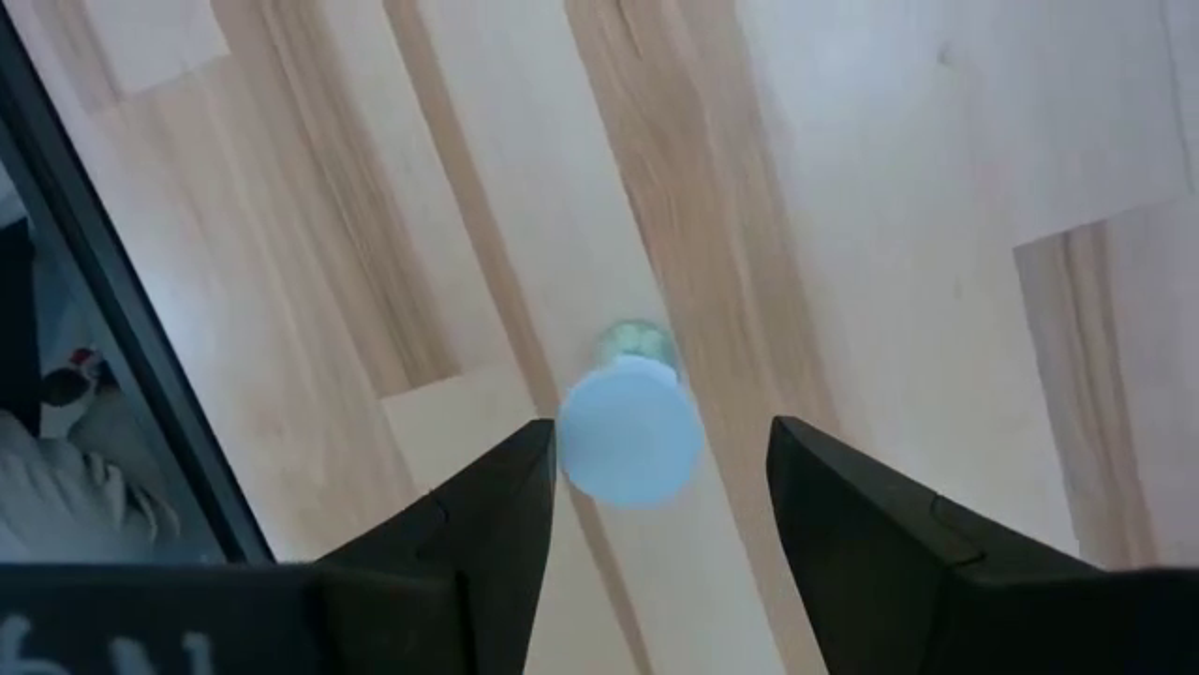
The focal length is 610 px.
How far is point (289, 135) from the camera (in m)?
0.16
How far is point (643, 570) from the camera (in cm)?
18.3
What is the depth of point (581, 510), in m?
0.18
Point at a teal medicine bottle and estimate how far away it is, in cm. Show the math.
Position in the image: (628, 435)
Edge pixels: (574, 386), (702, 450)
Size in the image = √((702 - 574)² + (450 - 386)²) = 143 px
Actual size ≈ 2.5 cm
Depth = focal length · actual size / size in the image = 610 · 2.5 / 143 = 10.7 cm
